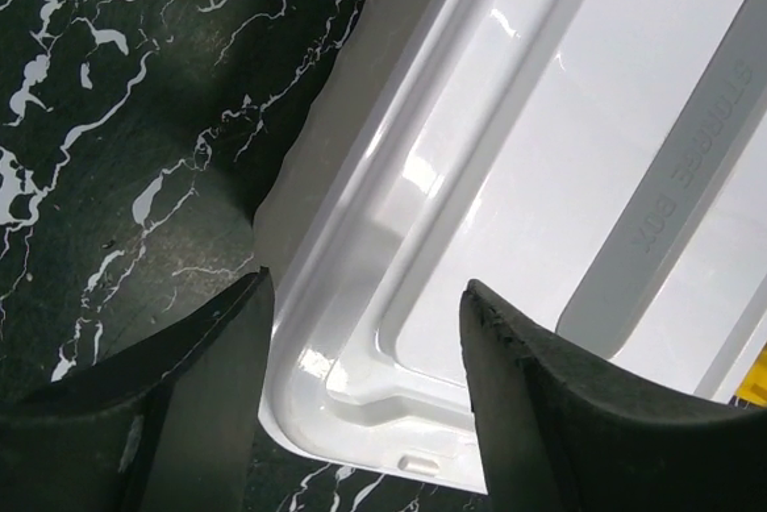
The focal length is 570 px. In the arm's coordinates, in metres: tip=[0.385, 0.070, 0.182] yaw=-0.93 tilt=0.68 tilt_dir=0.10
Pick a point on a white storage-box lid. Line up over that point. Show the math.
White storage-box lid: pixel (634, 67)
Going straight down, the gripper lands at: (348, 268)
Gap right in the image: about 0.092 m
Gap up in the image: about 0.053 m
Image right, in the arm's axes = (cos(yaw), sin(yaw)) = (cos(-0.93), sin(-0.93)) = (0.598, -0.802)
Image up, in the arm's axes = (-sin(yaw), cos(yaw)) = (0.802, 0.598)
Move = gap right * image right + gap up * image up = 0.092 * (0.598, -0.802) + 0.053 * (0.802, 0.598) = (0.098, -0.042) m
Target = tip + move = (0.385, 0.070) + (0.098, -0.042) = (0.483, 0.028) m
Length of the move = sqrt(0.098^2 + (-0.042)^2) = 0.107 m
Lined up before the move (within 0.02 m)? 0.107 >= 0.02, so no
